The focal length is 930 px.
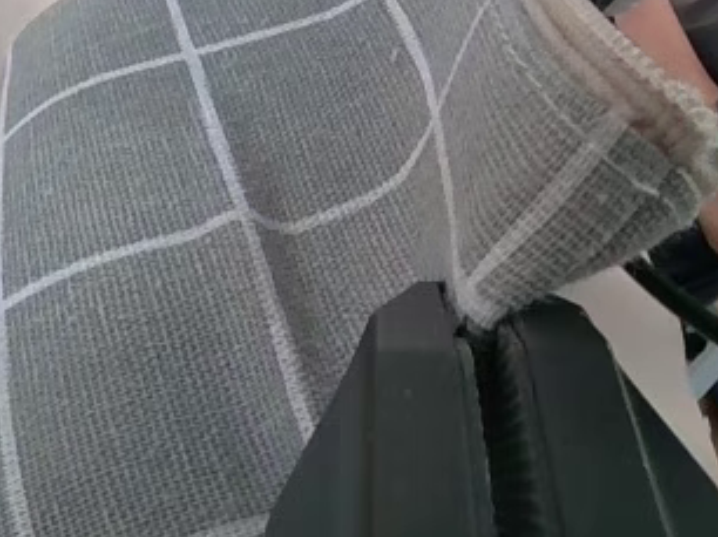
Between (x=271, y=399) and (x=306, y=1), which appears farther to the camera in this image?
(x=306, y=1)

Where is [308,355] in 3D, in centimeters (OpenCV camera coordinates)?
(-0.6, 1.1, 12.1)

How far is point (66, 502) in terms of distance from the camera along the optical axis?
114mm

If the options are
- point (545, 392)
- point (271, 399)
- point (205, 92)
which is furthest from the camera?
point (205, 92)

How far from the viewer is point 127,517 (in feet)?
0.369

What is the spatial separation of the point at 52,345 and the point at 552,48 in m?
0.079

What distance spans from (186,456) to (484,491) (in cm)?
6.0

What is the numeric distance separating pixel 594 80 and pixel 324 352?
55mm

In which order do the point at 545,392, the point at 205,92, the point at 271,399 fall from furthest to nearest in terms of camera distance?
the point at 205,92, the point at 271,399, the point at 545,392

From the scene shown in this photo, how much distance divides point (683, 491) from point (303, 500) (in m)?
0.027

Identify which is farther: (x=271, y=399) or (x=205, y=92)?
(x=205, y=92)

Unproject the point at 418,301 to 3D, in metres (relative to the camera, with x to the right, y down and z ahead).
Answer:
(0.005, 0.003, 0.084)

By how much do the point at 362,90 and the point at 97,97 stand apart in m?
0.052

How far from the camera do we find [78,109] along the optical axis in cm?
16.5

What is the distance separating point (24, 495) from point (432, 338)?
6.5 centimetres

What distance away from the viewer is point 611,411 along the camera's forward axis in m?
0.070

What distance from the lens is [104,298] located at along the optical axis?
0.131 metres

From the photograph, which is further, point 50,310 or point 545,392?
point 50,310

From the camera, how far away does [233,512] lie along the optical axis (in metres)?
0.111

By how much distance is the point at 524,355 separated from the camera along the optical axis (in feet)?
0.249

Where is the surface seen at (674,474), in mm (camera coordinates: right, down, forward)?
(23, 15, 66)

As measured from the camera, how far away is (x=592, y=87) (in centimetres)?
7.9

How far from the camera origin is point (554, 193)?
81mm
